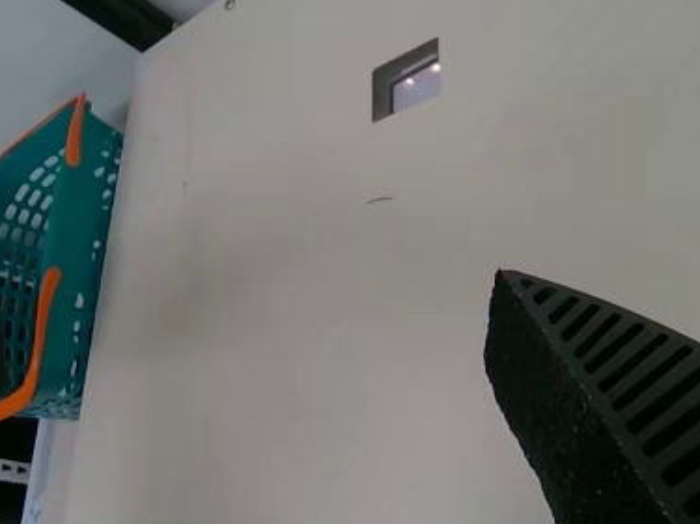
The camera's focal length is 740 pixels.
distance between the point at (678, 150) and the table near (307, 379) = 28 cm
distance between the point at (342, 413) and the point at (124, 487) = 25 cm
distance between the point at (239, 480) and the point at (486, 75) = 34 cm
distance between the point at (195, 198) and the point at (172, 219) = 3 cm
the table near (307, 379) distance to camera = 54 cm
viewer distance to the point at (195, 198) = 71 cm
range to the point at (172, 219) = 72 cm
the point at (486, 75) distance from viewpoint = 53 cm
